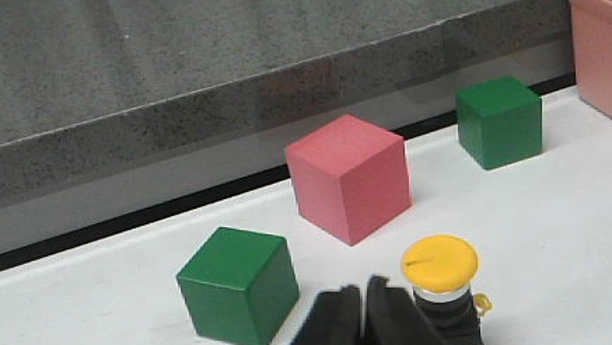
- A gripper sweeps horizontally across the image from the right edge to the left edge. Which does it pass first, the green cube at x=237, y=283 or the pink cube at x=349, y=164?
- The pink cube.
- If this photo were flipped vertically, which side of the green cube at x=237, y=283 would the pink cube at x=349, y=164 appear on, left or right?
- Right.
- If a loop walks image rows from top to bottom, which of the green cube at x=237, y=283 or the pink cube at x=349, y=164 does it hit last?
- The green cube.
